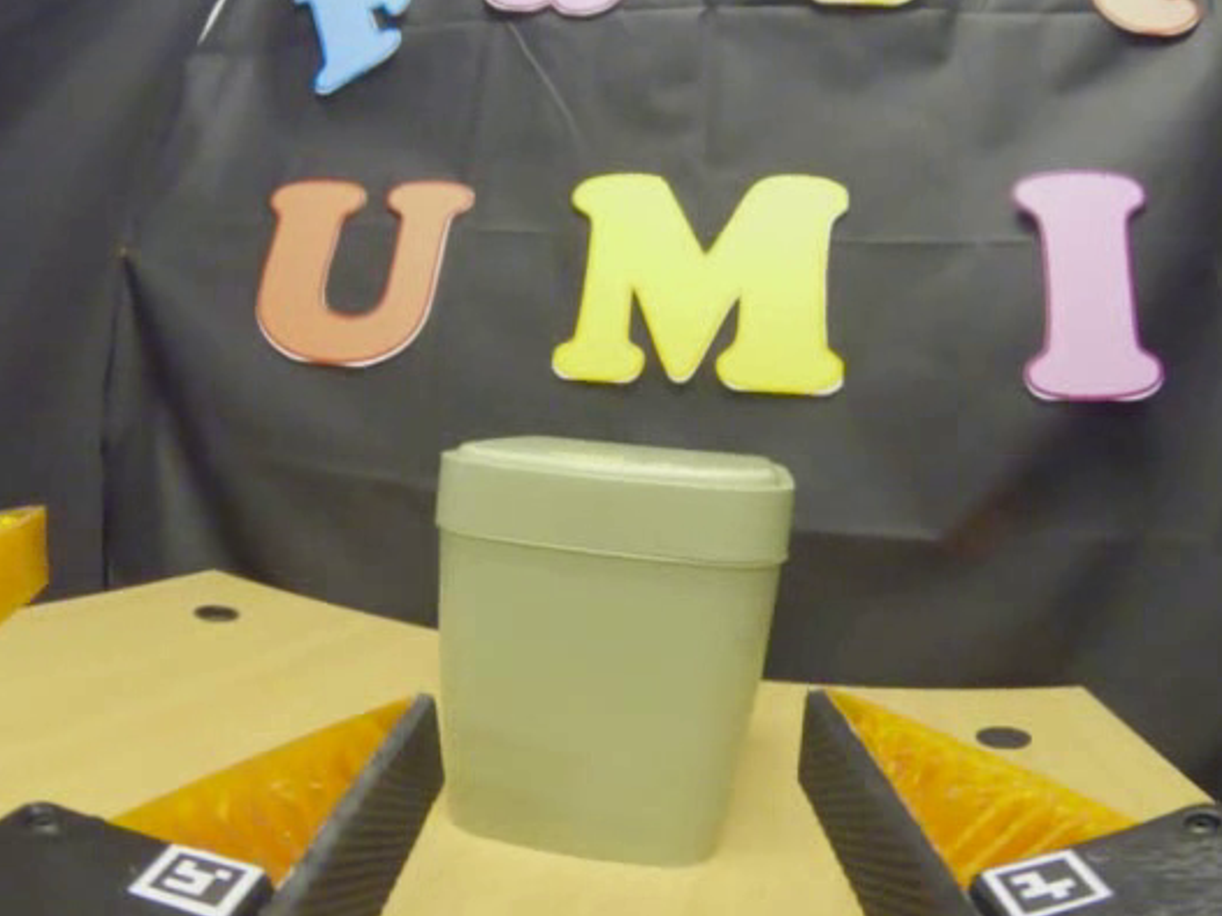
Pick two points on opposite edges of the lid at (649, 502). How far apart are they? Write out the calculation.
Physical size ≈ 18.7 cm
Edges: (441, 483), (790, 515)
Apparent size = √((790 - 441)² + (515 - 483)²) = 350 px
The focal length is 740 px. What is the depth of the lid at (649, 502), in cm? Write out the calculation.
Distance from the camera = focal length · physical size / apparent size = 740 · 18.7 / 350 = 39.5 cm
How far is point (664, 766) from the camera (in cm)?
37.6
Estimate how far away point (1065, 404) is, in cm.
71.6
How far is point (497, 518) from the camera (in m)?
0.386
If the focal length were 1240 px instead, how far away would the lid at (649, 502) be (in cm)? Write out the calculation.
Distance from the camera = focal length · physical size / apparent size = 1240 · 18.7 / 350 = 66.3 cm
